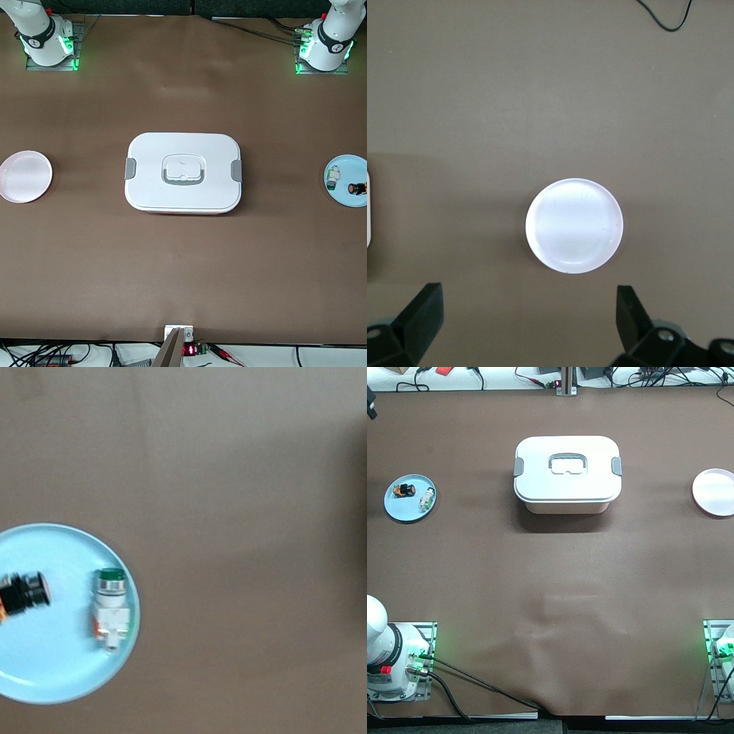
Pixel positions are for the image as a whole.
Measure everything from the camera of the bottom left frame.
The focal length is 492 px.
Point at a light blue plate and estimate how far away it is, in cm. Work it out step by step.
Location: (34, 674)
Endpoints: (43, 523), (43, 703)
Size in the image = 703 − 523 = 180 px
Real size ≈ 18.5 cm
Distance = focal length × real size / size in the image = 492 × 18.5 / 180 = 50.6 cm
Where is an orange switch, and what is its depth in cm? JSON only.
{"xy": [8, 597], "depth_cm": 46.7}
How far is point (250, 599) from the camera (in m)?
0.531
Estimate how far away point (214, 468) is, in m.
0.479
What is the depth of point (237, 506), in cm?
49.5
